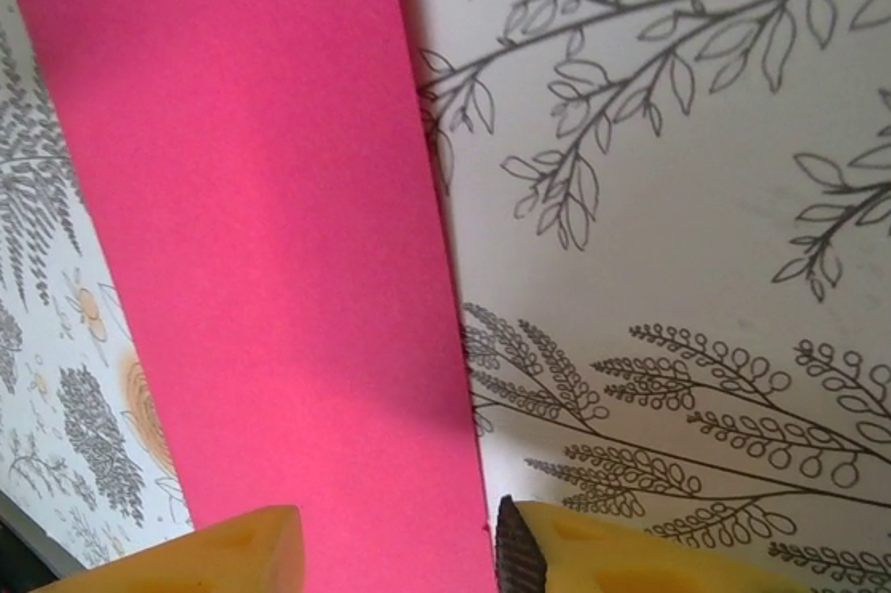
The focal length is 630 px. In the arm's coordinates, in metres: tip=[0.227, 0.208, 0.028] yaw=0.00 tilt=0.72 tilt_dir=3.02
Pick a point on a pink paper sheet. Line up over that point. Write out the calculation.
Pink paper sheet: at (223, 50)
Going straight down, the gripper lands at: (472, 472)
Gap right in the picture ≈ -0.052 m
Gap up in the picture ≈ 0.068 m
Picture right, in the arm's axes = (cos(yaw), sin(yaw)) = (cos(0.00), sin(0.00)) = (1.000, 0.000)
Picture up, in the arm's axes = (-sin(yaw), cos(yaw)) = (0.000, 1.000)
Move = gap right × picture right + gap up × picture up = -0.052 × (1.000, 0.000) + 0.068 × (0.000, 1.000) = (-0.052, 0.068) m
New position = tip + move = (0.227, 0.208) + (-0.052, 0.068) = (0.175, 0.276) m
Length of the move = √((-0.052)² + 0.068²) = 0.086 m
Lined up before moving (within 0.02 m)? 0.086 ≥ 0.02, so no
